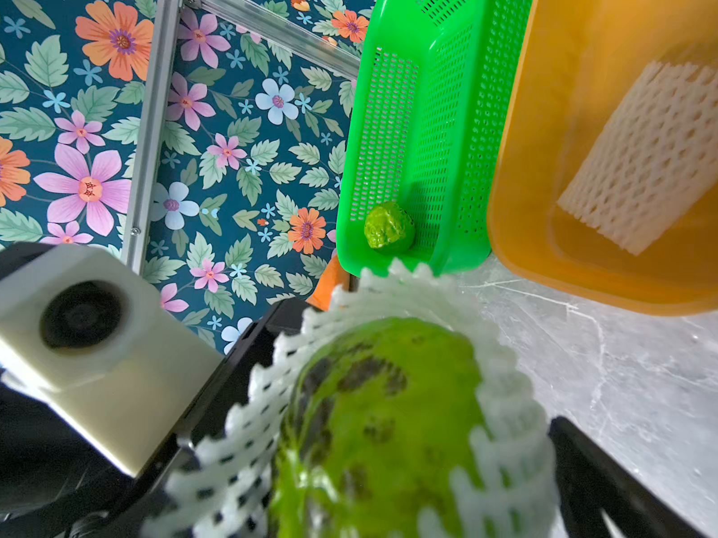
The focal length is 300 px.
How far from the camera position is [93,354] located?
102mm

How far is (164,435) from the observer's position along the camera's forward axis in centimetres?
12.8

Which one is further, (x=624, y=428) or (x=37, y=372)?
(x=624, y=428)

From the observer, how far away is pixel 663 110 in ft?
0.52

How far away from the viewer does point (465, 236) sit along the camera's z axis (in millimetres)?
269

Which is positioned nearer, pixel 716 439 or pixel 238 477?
pixel 238 477

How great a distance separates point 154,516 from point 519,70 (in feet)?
0.96

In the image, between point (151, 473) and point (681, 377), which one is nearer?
point (151, 473)

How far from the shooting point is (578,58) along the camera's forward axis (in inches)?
9.01

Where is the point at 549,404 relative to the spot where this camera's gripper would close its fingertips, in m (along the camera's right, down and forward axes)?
(0.149, 0.057, 0.143)

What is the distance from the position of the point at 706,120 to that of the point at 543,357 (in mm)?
183

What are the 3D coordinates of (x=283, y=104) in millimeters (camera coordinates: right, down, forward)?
(-164, -346, 691)

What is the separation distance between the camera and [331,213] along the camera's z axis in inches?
30.28

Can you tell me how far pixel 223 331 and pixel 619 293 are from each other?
2.382 ft

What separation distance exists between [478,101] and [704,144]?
0.469ft

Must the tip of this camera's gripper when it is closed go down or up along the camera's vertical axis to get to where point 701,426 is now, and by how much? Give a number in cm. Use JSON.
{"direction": "down", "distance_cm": 3.8}

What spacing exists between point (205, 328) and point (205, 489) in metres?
0.70

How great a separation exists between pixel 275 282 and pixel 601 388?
2.147ft

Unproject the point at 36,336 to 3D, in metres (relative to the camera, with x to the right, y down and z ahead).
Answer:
(-0.086, 0.017, 0.092)

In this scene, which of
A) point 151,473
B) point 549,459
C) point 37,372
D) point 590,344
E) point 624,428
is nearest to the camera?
point 549,459

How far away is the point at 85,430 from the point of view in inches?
4.21

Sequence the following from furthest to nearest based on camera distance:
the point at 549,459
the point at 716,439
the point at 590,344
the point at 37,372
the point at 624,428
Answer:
the point at 590,344 > the point at 624,428 > the point at 716,439 > the point at 37,372 > the point at 549,459

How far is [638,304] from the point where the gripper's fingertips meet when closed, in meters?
0.14

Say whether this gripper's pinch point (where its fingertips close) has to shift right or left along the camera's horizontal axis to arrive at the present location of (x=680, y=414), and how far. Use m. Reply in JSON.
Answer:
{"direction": "right", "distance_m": 0.184}

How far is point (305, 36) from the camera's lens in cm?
65.6

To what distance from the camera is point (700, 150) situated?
0.14 metres

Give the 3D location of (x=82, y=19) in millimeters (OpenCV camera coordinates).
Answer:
(-456, -387, 547)
